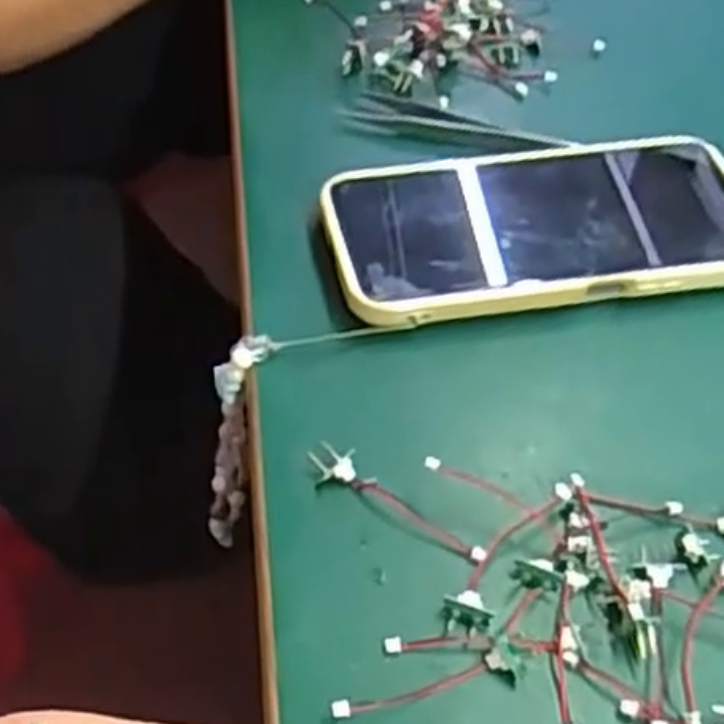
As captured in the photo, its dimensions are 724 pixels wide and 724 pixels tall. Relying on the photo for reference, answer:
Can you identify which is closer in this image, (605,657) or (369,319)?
(605,657)

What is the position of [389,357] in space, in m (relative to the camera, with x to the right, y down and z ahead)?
(0.009, -0.001, 0.405)

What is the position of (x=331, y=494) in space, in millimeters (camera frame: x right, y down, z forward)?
(-10, 45, 362)

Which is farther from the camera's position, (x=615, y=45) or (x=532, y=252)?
(x=615, y=45)

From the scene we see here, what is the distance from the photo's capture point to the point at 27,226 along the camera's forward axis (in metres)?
0.64

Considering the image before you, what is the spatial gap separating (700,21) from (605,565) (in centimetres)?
54.7

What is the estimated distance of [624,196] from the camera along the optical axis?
0.46m

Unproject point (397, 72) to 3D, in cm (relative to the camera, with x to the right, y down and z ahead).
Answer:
(1.4, -13.2, 52.5)

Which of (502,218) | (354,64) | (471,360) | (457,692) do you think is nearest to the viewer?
(457,692)

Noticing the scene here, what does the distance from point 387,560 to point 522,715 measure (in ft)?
0.21

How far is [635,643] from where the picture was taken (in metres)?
0.34

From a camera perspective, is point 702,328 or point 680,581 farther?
point 702,328

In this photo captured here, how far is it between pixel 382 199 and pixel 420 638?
0.613 ft

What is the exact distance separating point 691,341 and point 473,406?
0.310 ft

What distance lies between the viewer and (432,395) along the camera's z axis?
1.292 ft

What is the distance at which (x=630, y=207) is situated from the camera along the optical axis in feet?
1.50

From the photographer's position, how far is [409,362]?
0.40 metres

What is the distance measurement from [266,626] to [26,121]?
418mm

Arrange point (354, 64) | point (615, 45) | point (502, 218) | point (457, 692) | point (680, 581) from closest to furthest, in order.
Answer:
point (457, 692) < point (680, 581) < point (502, 218) < point (354, 64) < point (615, 45)

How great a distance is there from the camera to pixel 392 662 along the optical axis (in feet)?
1.06

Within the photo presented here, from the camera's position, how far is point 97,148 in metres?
0.66

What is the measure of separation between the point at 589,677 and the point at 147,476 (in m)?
0.38

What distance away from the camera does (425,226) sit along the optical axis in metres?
0.43
